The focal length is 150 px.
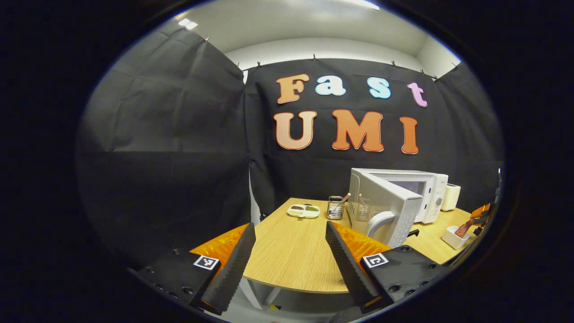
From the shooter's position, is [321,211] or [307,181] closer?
[321,211]

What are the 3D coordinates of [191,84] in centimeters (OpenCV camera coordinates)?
(-54.7, -52.1, 56.6)

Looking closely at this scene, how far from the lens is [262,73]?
1112mm

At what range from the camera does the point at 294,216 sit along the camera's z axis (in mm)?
631

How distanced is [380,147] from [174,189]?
1.23 meters

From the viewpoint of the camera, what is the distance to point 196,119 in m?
0.64

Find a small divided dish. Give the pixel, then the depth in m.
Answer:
(304,210), 0.692 m

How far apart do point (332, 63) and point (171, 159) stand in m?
1.40

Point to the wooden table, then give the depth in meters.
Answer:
(287, 255), 0.328 meters

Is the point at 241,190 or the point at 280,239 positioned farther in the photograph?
the point at 241,190

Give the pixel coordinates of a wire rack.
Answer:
[335,207]

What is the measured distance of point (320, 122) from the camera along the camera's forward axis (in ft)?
3.17

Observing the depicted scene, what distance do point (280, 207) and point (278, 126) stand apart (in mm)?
690

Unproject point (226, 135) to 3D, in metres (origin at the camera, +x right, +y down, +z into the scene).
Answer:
(-0.408, -0.218, 0.899)

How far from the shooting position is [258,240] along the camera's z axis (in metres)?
0.41

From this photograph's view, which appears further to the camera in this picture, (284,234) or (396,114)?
(396,114)

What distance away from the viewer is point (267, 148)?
117.8 cm

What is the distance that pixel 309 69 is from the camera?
98.3 centimetres

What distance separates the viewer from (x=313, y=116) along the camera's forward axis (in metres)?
0.98

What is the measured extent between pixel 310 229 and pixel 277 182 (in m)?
0.69
